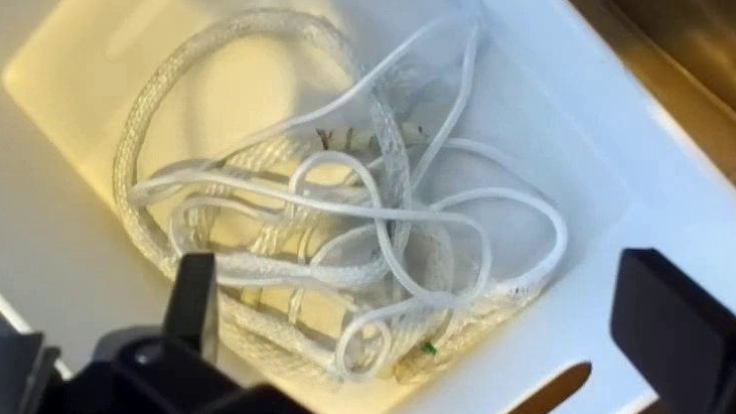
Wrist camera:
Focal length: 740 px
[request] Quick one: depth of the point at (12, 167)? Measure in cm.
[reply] 43.5 cm
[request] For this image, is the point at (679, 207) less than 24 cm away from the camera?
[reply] no
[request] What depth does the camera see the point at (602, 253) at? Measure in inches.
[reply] 18.4 in
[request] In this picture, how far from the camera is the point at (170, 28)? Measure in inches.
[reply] 18.9 in
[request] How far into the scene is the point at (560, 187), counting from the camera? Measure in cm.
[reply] 48.1 cm
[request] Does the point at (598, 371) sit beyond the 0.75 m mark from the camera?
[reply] no
